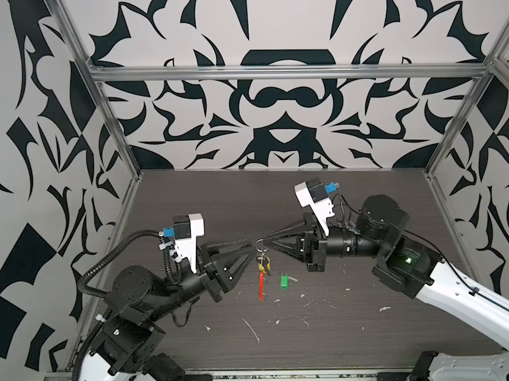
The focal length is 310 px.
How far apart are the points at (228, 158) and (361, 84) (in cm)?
55.4
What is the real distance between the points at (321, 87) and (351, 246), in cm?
67.1
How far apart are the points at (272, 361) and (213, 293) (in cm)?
40.9
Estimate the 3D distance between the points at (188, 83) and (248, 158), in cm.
35.8
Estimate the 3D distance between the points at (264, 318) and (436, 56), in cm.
92.5
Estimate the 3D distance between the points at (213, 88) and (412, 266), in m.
0.82
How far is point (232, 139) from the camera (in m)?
1.16
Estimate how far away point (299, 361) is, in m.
0.80
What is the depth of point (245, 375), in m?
0.78
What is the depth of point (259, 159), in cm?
123.7
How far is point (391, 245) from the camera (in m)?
0.48
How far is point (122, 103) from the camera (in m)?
1.04
